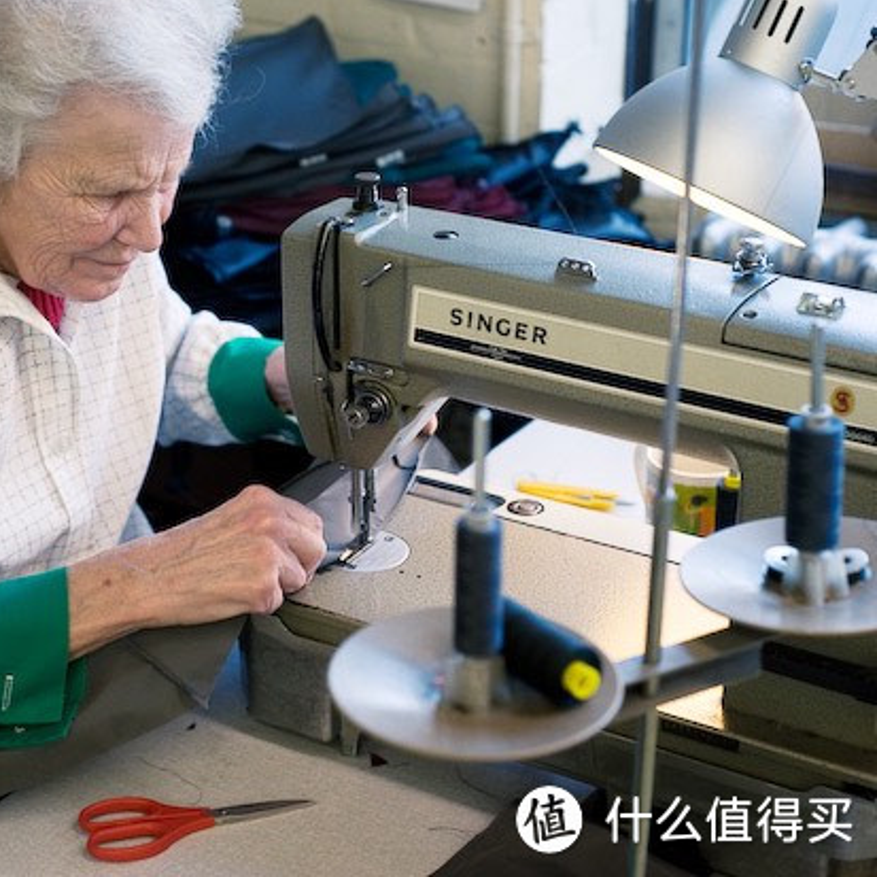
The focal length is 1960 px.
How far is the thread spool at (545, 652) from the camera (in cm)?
100.2
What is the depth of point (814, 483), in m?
1.089
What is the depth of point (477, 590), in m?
0.991
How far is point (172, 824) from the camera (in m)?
1.554
